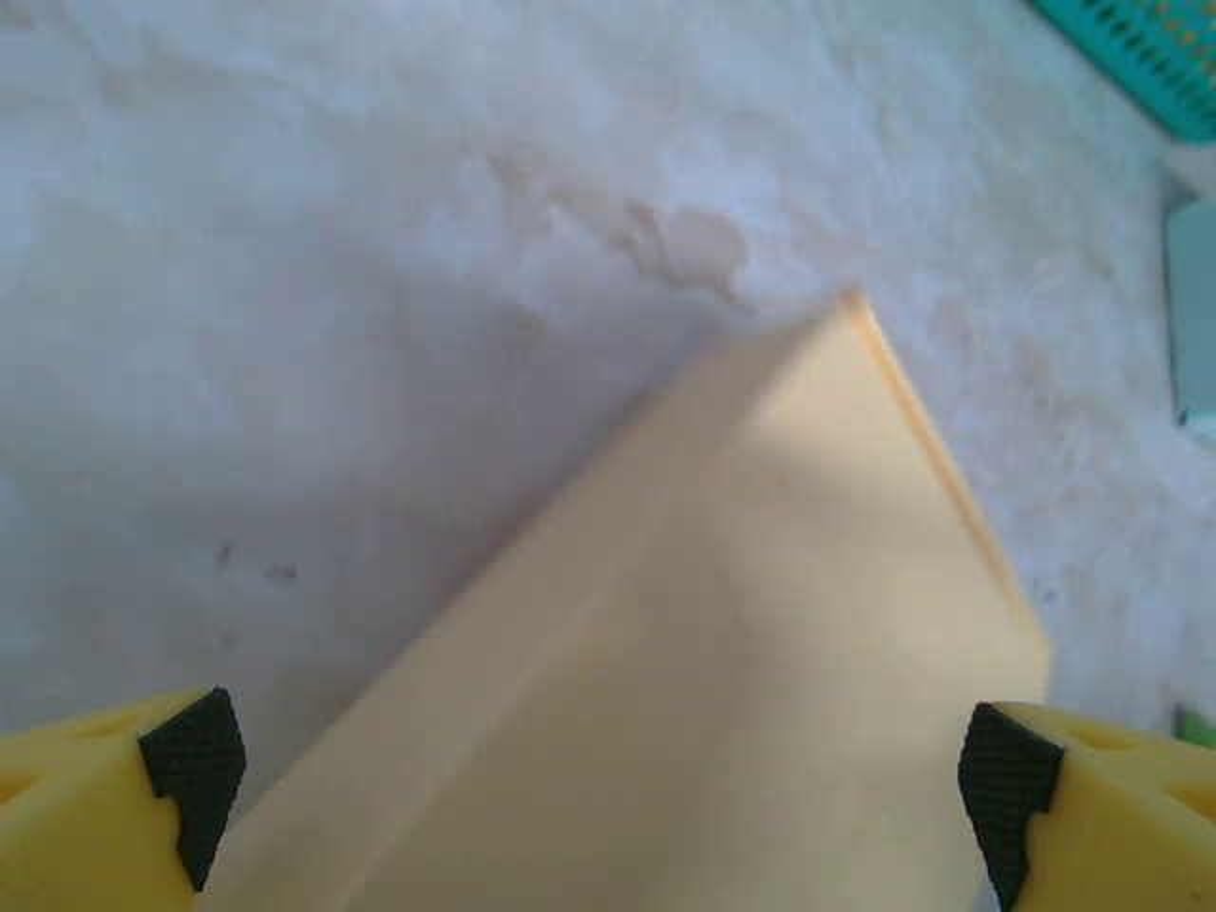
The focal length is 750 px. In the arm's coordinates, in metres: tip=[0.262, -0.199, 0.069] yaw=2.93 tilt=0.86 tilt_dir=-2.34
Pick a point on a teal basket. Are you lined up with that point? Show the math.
Teal basket: pixel (1154, 46)
Where the gripper would land, going straight down: (439, 703)
Offset right in the picture ≈ 0.289 m
Offset up in the picture ≈ 0.264 m
Picture right, in the arm's axes = (cos(yaw), sin(yaw)) = (cos(2.93), sin(2.93)) = (-0.978, 0.210)
Picture up, in the arm's axes = (-sin(yaw), cos(yaw)) = (-0.210, -0.978)
Move = offset right * picture right + offset up * picture up = 0.289 * (-0.978, 0.210) + 0.264 * (-0.210, -0.978) = (-0.338, -0.198) m
Goal = tip + move = (0.262, -0.199) + (-0.338, -0.198) = (-0.076, -0.397) m
Length of the move = sqrt((-0.338)^2 + (-0.198)^2) = 0.392 m
Lined up (within 0.02 m)? 0.392 >= 0.02, so no
